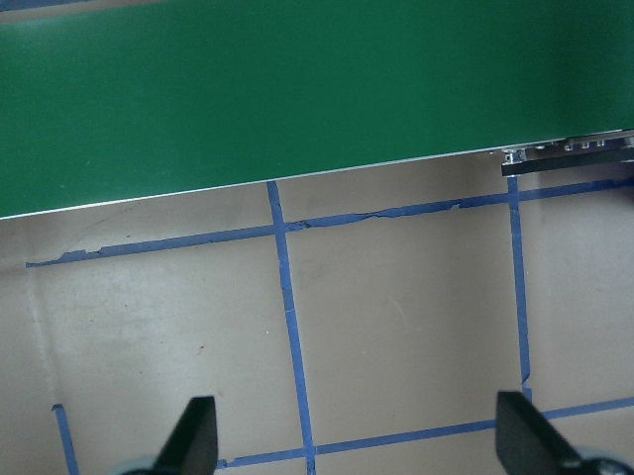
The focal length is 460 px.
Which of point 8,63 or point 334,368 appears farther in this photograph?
point 334,368

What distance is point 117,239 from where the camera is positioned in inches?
17.82

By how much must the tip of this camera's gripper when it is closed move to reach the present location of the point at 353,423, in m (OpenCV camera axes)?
(0.024, 0.139, 0.329)

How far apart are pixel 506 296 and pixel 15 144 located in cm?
47.2

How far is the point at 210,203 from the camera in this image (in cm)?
45.2

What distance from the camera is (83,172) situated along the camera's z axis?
0.371 m

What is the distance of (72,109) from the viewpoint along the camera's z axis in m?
0.366

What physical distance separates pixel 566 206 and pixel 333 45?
11.32 inches

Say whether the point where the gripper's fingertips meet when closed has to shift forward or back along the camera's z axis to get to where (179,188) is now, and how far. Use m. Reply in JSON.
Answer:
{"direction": "forward", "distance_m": 0.214}

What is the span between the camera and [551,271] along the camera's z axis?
0.477 metres

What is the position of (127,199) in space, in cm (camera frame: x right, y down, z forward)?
(-15.6, -3.1, 37.4)

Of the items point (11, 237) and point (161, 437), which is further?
point (161, 437)

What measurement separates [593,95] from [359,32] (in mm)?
203

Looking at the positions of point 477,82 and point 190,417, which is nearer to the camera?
point 190,417

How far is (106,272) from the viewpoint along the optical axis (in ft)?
1.497

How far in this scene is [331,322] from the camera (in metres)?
0.473

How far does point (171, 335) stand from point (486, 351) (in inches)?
12.89

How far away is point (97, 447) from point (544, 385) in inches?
18.78

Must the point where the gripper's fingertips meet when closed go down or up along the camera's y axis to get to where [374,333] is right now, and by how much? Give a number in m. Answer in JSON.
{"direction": "down", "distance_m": 0.042}

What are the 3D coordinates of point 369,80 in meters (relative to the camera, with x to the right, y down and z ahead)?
(0.040, -0.127, 0.374)

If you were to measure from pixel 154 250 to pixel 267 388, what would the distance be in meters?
0.183

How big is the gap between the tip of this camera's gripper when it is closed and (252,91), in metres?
0.281

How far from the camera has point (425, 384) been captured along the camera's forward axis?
19.17 inches

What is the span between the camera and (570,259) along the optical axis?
47.7cm

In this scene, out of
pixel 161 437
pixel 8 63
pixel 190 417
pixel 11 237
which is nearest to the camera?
pixel 190 417

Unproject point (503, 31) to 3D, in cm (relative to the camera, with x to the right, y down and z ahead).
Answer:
(15.1, -16.9, 37.6)

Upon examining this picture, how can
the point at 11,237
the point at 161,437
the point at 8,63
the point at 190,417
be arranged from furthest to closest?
1. the point at 161,437
2. the point at 11,237
3. the point at 8,63
4. the point at 190,417
